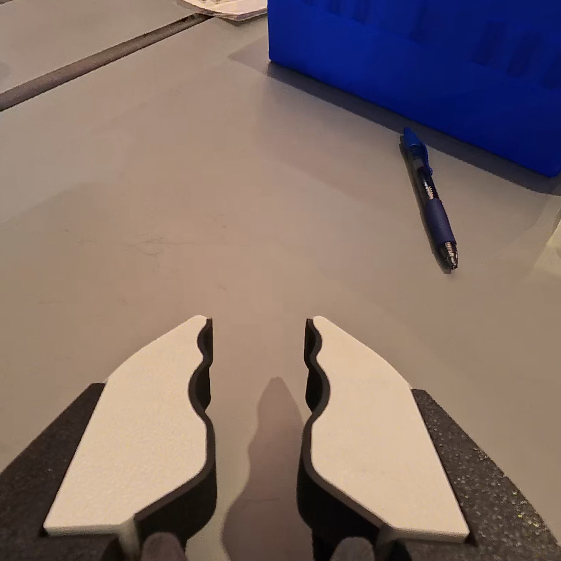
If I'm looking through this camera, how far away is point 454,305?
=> 21.6 cm
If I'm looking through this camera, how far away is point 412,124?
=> 33.9 cm
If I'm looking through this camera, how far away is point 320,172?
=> 28.7 cm
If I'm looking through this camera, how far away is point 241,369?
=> 17.7 cm
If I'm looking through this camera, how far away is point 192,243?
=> 22.9 cm
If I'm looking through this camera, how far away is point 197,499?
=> 6.4 cm
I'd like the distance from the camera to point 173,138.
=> 29.9 cm
